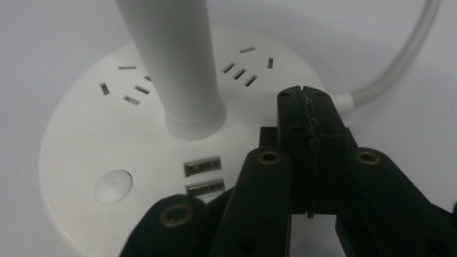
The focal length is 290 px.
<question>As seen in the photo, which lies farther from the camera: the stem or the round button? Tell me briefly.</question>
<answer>It would be the round button.</answer>
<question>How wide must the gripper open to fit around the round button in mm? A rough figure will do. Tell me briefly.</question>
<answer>12 millimeters or so.</answer>
